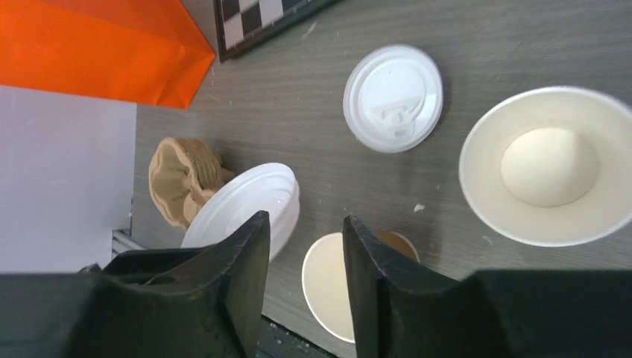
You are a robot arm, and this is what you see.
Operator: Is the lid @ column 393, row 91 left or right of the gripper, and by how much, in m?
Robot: Right 0.08 m
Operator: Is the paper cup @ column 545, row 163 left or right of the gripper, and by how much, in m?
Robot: Right 0.18 m
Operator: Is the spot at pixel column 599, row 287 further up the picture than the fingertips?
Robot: No
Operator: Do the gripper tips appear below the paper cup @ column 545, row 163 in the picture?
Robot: Yes
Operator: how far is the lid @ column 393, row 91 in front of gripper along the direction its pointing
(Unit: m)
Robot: 0.17 m
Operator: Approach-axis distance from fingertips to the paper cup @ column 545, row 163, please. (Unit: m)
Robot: 0.09 m
